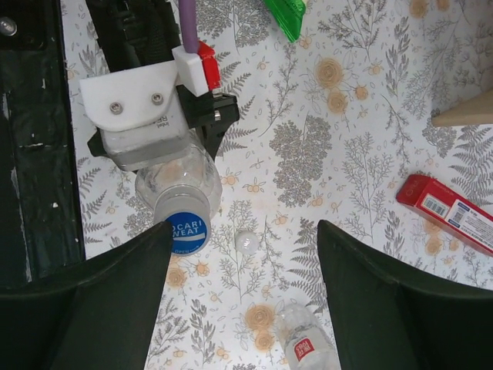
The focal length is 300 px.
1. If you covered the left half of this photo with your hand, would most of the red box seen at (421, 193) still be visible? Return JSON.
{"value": "yes"}
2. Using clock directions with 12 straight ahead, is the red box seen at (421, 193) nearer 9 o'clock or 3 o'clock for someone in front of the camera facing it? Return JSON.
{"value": "9 o'clock"}
